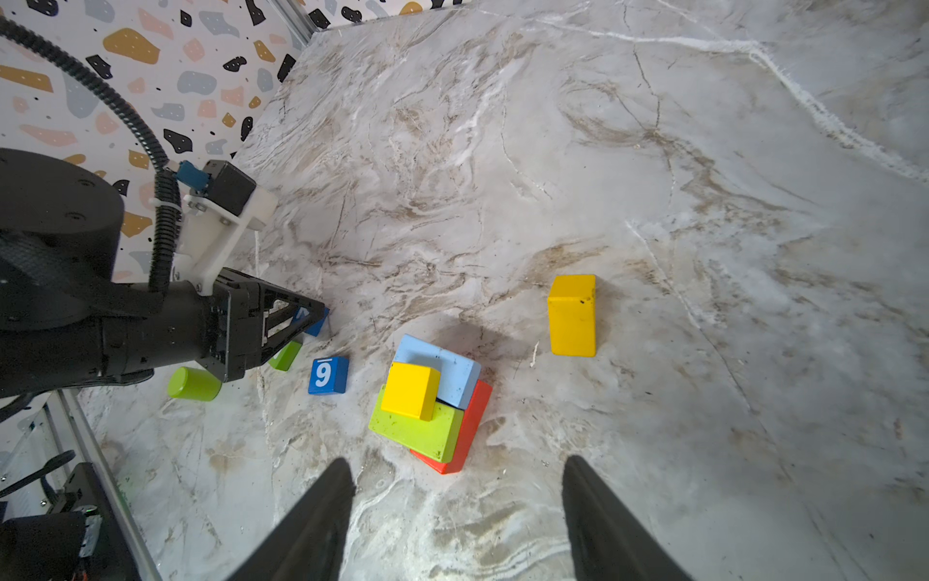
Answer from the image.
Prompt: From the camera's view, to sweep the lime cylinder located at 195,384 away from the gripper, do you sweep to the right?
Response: no

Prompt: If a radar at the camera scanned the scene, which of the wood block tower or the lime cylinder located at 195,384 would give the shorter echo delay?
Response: the wood block tower

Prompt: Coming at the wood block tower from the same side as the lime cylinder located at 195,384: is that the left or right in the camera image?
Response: left

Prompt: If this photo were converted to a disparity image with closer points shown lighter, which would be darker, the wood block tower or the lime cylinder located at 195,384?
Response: the lime cylinder

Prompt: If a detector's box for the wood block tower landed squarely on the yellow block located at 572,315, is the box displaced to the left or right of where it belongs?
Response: right

